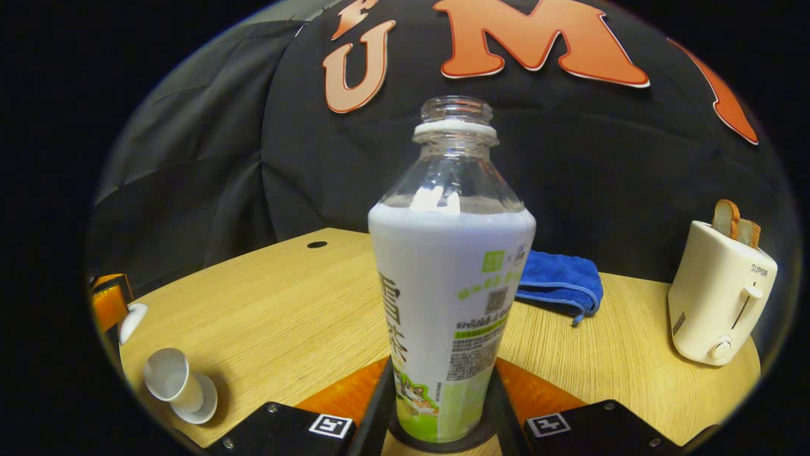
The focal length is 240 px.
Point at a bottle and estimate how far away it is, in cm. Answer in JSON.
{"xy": [447, 281], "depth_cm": 6.5}
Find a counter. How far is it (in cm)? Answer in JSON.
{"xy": [271, 319], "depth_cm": 25.5}
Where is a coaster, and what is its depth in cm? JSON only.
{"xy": [406, 436], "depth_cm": 11.4}
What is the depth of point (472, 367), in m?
0.083
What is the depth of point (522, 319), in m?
0.267
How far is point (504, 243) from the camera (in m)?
0.064
